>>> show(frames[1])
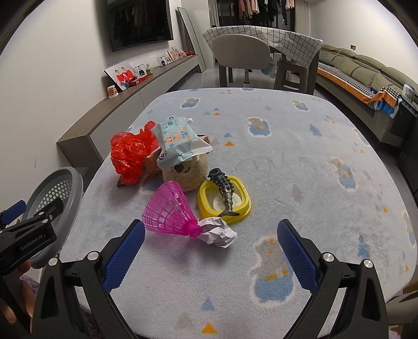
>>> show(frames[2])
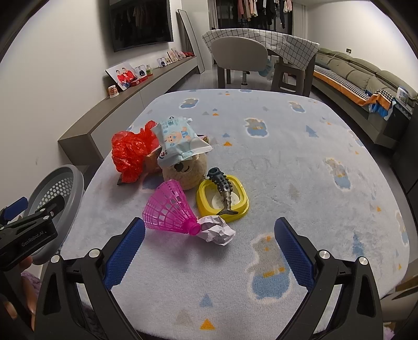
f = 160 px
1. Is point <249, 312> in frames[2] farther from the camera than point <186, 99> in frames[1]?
No.
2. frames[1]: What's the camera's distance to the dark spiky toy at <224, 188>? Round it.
Approx. 21 cm.
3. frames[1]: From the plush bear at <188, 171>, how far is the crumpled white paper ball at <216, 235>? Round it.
Approx. 10 cm.
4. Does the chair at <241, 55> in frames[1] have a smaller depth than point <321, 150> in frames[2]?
No.
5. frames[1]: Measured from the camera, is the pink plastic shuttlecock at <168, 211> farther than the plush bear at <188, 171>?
No.
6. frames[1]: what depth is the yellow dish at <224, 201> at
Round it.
Approx. 21 cm.
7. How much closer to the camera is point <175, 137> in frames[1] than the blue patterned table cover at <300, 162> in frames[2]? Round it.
6 cm.
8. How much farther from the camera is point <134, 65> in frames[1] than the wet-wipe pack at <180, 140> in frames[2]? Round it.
105 cm.
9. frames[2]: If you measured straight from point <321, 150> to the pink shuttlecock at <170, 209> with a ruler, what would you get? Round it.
Approx. 33 cm.
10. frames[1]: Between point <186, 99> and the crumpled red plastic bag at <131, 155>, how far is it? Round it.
Approx. 36 cm.
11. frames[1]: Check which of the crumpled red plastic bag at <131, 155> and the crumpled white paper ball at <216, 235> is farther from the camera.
The crumpled red plastic bag.
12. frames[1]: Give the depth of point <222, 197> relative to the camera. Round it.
Approx. 22 cm.
